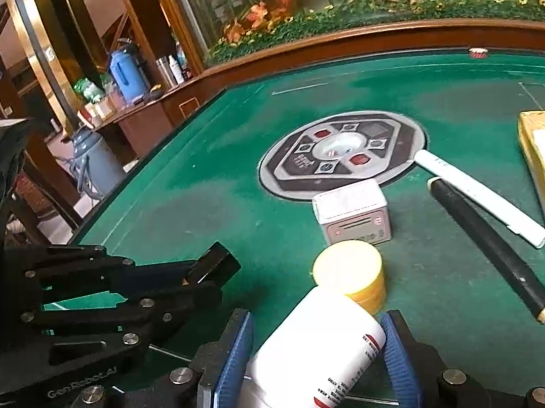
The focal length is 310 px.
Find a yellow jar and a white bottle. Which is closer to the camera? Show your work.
Yellow jar: at (350, 271), depth ≈ 17.6 cm
White bottle: at (320, 363), depth ≈ 9.5 cm
Comparison: 9.5 < 17.6
Closer: white bottle
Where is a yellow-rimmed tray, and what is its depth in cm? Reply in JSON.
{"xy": [532, 152], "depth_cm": 19.9}
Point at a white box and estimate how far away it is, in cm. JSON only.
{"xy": [353, 211], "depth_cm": 20.9}
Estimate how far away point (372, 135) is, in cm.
34.3
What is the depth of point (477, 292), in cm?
17.6
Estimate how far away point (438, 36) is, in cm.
98.0
